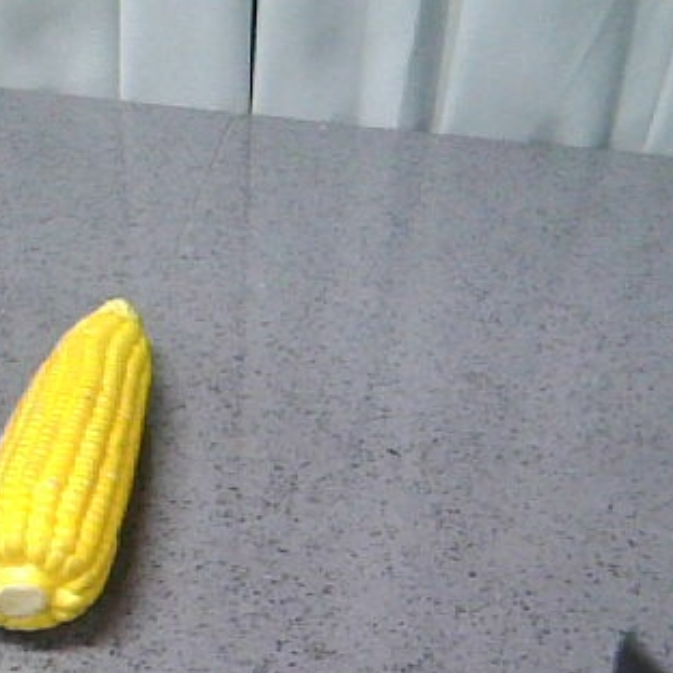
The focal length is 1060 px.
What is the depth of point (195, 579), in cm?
37.9
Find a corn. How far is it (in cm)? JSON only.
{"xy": [37, 531], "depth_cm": 32.6}
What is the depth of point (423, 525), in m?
0.408
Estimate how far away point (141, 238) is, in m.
0.579
